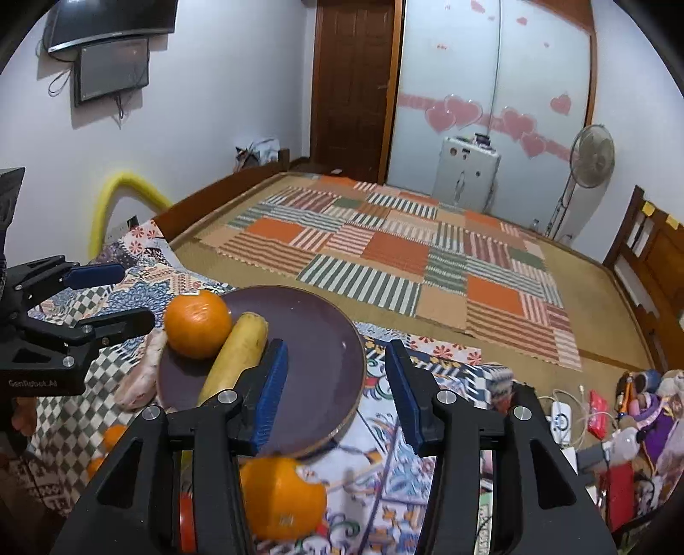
<question>Of pixel 424,97 and pixel 350,103, which has the smaller depth?</question>
<answer>That would be pixel 424,97.</answer>
<question>How far is pixel 355,143 from where the picture was taken in feet? Round it.</question>
<answer>Pixel 355,143 sits about 8 feet away.</answer>
<question>How far is it from pixel 459,252 over to pixel 424,97 in feet? Round it.</question>
<answer>I'd say 5 feet.</answer>
<question>Say the depth of pixel 138,192. (Unit: feet) Round it.</question>
<answer>Roughly 3 feet from the viewpoint.</answer>
<question>How far away does pixel 462,128 sit from the point where this was shot in feet? Round it.</question>
<answer>5 feet from the camera.</answer>
<question>Next: pixel 459,252 or pixel 378,404, which is closer to the camera?</question>
<answer>Going with pixel 378,404.</answer>
